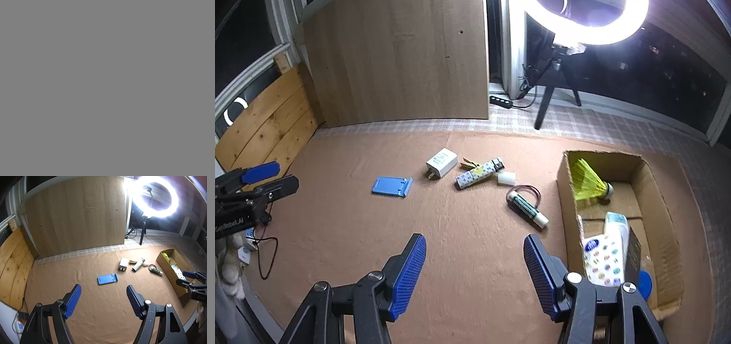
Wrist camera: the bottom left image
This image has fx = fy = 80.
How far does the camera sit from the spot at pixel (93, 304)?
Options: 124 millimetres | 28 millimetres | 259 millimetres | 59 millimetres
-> 259 millimetres
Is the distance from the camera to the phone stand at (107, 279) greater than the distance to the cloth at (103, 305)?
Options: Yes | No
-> Yes
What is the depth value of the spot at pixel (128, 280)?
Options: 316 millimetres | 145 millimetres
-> 316 millimetres
